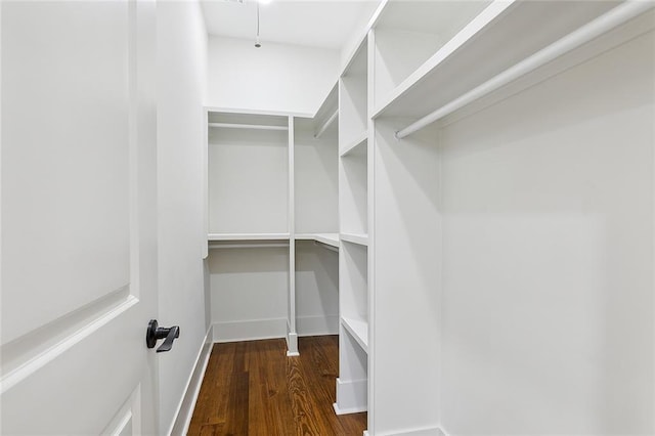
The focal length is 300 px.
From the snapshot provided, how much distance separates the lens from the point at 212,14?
2.40 meters

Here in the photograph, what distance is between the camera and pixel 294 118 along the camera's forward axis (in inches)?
101

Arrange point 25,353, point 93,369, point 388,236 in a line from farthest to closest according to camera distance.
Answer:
point 388,236, point 93,369, point 25,353

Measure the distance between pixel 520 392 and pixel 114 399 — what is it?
1130mm

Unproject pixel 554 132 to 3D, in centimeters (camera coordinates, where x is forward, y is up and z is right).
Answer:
(87, 25, 65)

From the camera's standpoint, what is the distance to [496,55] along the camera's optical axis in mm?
840

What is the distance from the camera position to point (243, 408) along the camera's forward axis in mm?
1775

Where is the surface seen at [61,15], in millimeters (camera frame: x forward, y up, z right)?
(388, 260, -341)

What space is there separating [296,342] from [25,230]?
95.6 inches

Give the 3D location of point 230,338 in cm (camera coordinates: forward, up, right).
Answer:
(279, -111, -89)

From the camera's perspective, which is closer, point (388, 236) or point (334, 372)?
point (388, 236)

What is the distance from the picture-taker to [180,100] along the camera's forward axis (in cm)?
159

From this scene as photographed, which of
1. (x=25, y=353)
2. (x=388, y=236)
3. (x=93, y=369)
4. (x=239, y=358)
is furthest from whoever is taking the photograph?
(x=239, y=358)

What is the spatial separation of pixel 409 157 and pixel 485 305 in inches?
27.2

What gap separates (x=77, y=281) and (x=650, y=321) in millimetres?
1087

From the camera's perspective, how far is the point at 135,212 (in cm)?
61

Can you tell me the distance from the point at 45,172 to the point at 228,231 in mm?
2496

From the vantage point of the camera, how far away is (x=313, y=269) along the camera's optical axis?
2.95 metres

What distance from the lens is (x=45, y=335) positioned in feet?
1.20

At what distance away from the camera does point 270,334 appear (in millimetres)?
2875

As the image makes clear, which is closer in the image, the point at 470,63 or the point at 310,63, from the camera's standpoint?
the point at 470,63

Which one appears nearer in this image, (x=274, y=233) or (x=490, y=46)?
(x=490, y=46)

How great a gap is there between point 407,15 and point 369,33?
6.9 inches
